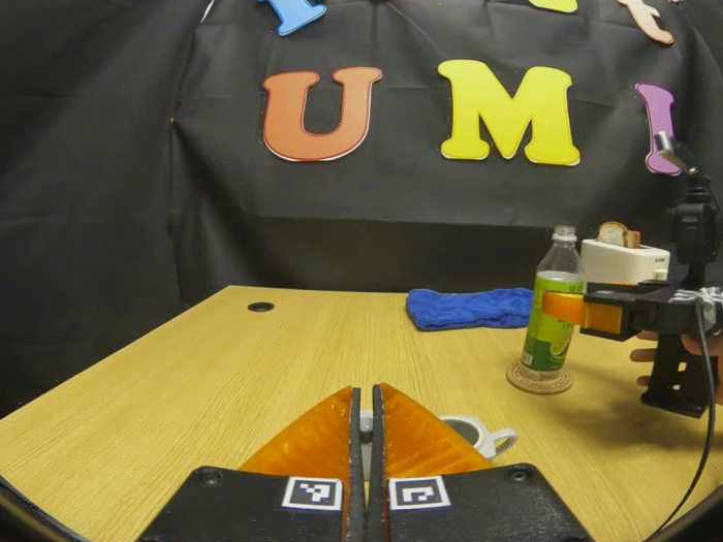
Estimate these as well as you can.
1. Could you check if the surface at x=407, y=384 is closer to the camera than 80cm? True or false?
True.
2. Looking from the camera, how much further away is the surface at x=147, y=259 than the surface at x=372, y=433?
59.3cm.
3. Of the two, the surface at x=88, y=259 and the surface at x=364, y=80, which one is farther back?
The surface at x=364, y=80.
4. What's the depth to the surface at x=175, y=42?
61.2cm.
